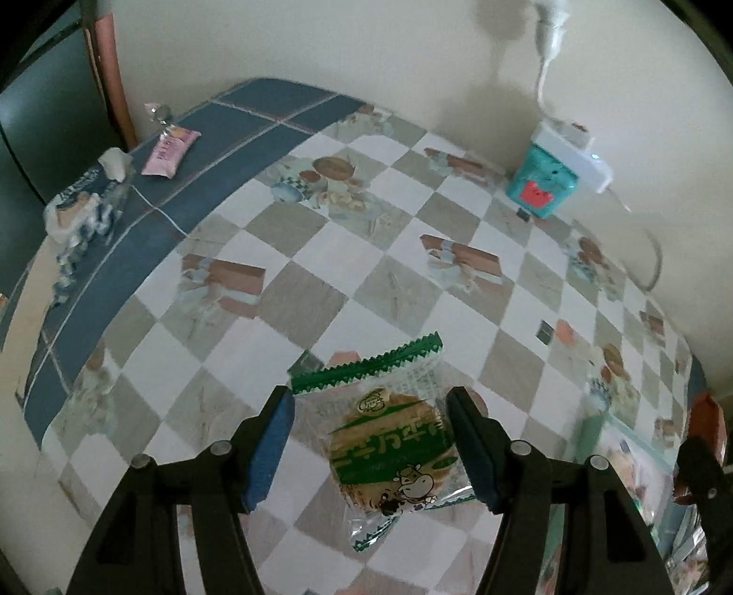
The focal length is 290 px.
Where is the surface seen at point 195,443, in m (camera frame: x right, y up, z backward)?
(-0.132, -0.110, -0.174)

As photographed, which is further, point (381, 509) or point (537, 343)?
point (537, 343)

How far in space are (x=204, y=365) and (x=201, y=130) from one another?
0.370 meters

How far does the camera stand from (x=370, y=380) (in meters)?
0.108

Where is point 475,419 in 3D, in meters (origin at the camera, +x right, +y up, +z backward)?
(0.035, -0.039, -0.083)

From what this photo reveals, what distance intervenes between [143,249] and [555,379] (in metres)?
0.452

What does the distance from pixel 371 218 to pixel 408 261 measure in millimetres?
62

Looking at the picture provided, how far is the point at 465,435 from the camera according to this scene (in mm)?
83

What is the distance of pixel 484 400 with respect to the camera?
22.3 cm

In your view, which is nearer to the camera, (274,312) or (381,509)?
(381,509)

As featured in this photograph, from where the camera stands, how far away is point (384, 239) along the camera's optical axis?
0.283 metres

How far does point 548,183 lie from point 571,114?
117mm

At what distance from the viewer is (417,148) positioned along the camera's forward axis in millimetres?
369

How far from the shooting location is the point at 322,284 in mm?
251

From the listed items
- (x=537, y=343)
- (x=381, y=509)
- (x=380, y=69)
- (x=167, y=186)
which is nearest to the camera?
(x=381, y=509)

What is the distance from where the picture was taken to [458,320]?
255 mm

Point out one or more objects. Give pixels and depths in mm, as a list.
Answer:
- green cracker packet [392, 446]: 92 mm

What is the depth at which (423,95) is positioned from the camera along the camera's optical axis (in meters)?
0.365
